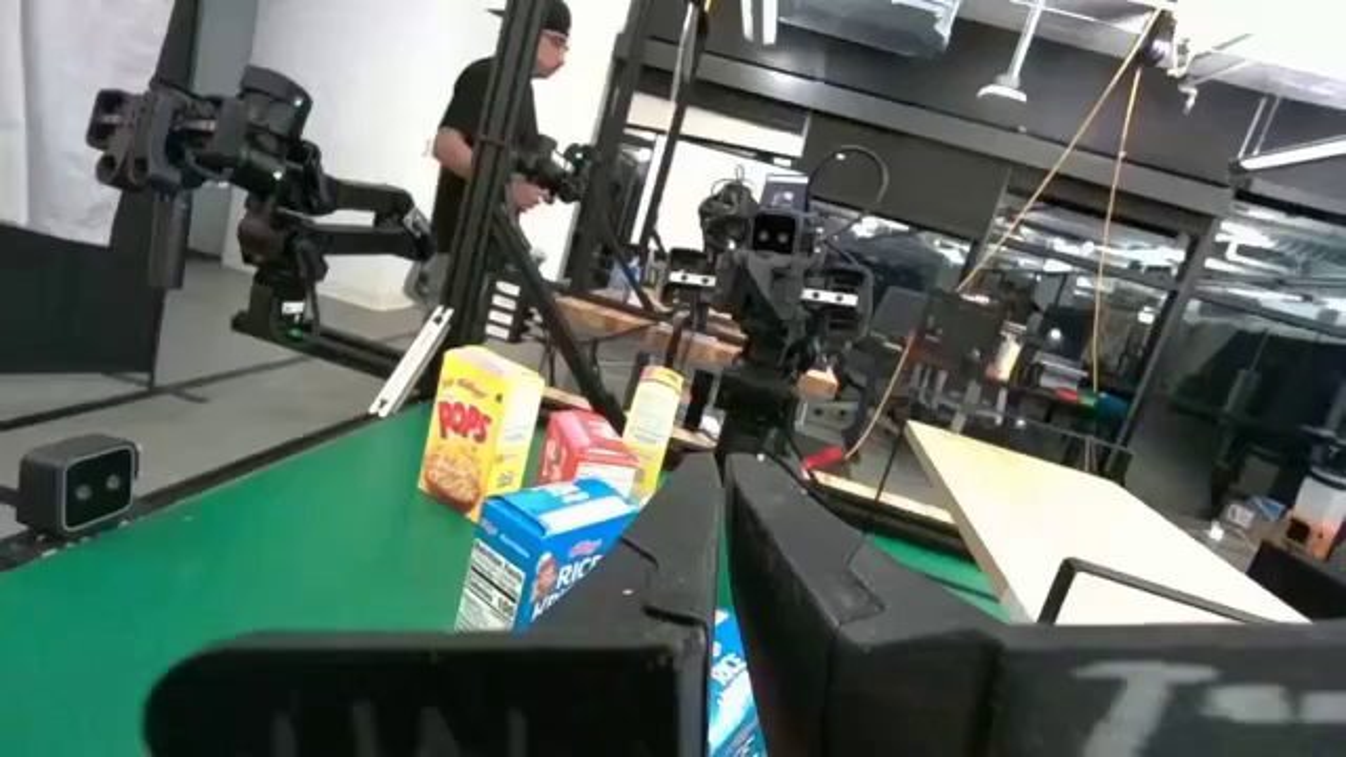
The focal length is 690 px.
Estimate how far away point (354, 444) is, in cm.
62.6
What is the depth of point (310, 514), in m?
0.487
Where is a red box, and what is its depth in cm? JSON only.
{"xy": [585, 453], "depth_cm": 40.6}
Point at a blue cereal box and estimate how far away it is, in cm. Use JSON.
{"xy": [549, 526], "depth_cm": 30.3}
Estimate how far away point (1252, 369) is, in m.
4.252
